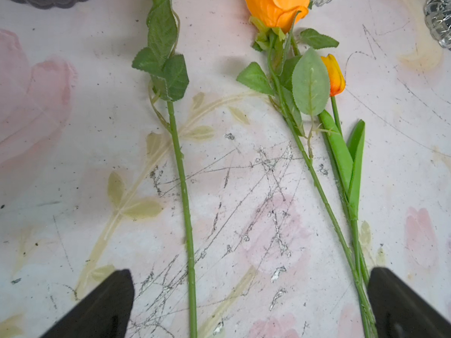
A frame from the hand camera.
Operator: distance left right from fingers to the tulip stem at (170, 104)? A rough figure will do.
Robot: 0.07 m to the left to line up with the tulip stem at (170, 104).
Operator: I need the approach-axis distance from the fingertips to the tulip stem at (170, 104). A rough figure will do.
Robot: 0.15 m or so.
